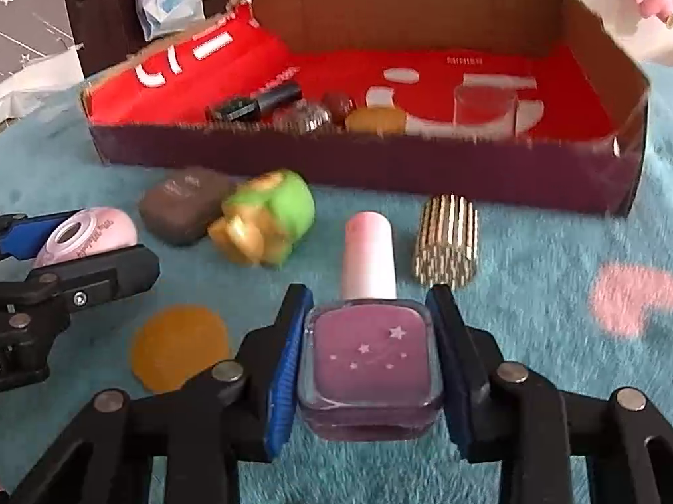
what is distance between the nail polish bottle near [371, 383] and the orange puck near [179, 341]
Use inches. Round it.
about 3 inches
